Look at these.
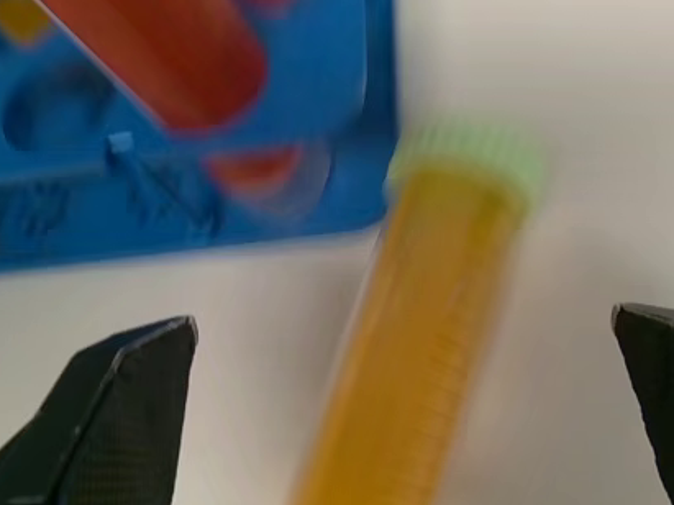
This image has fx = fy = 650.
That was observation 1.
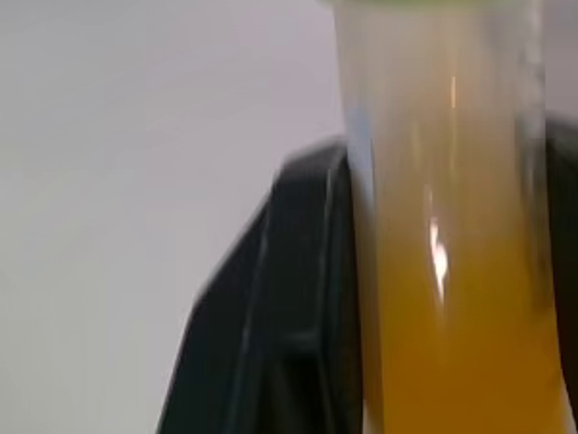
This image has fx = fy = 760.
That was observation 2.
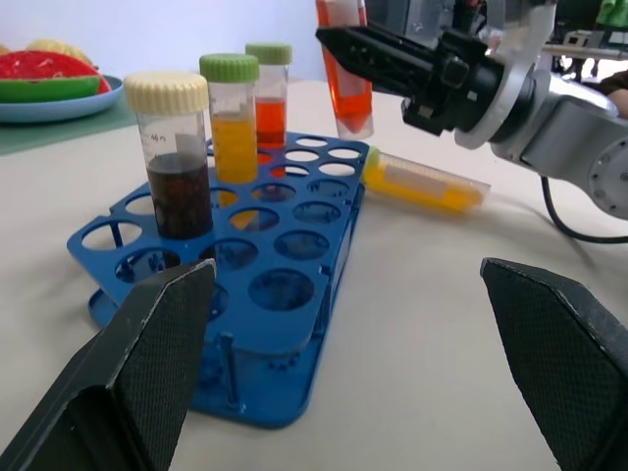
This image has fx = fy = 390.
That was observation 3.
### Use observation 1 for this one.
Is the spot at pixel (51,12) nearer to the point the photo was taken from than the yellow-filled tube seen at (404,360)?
Yes.

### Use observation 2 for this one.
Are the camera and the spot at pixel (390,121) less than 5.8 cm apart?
No.

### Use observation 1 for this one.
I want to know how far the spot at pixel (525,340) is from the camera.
~15.0 cm.

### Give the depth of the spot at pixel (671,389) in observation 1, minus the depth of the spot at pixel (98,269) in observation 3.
-9.1 cm.

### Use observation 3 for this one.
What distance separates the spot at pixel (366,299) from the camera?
~23.3 cm.

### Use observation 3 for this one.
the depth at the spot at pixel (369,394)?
~17.7 cm.

